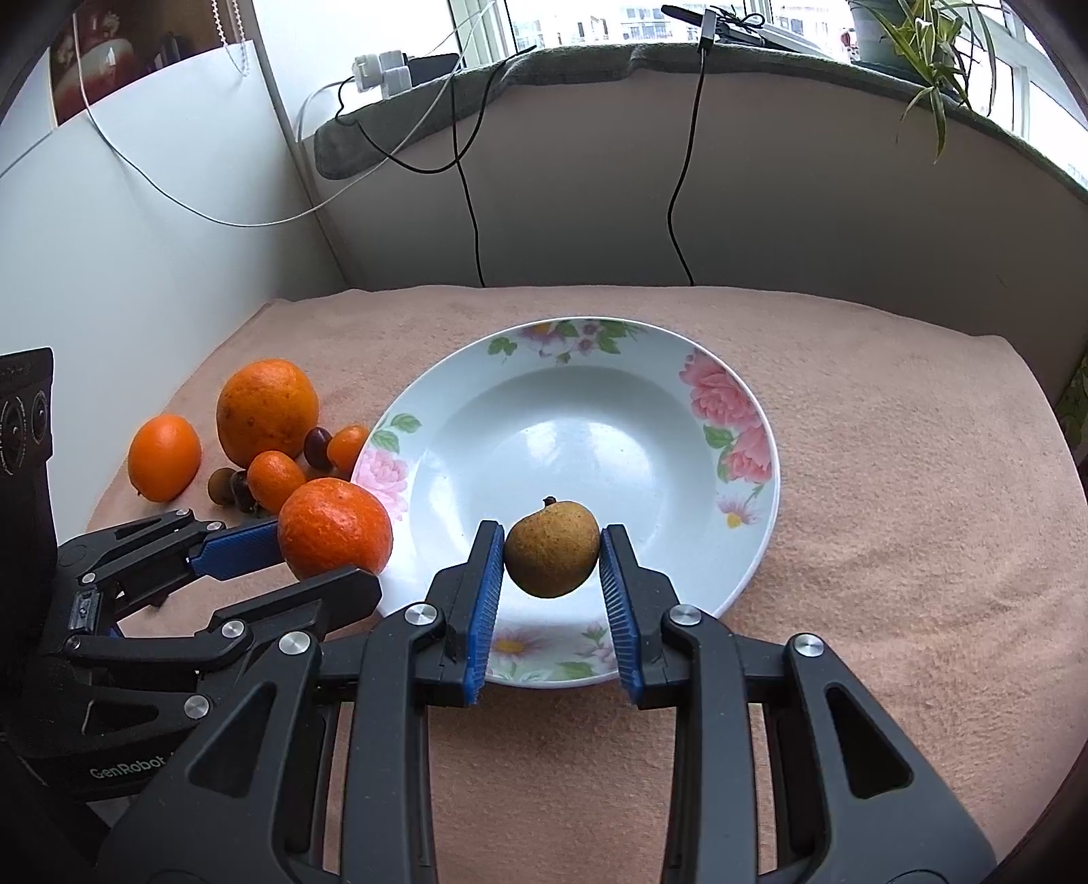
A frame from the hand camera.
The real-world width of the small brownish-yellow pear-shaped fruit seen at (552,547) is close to 2.9 cm.
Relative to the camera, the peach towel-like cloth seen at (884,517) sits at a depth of 13.9 cm.
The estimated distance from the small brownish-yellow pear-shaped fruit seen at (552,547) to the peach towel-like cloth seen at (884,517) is 15.2 cm.
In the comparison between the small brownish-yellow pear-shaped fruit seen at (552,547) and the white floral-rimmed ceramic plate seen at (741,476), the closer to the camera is the small brownish-yellow pear-shaped fruit.
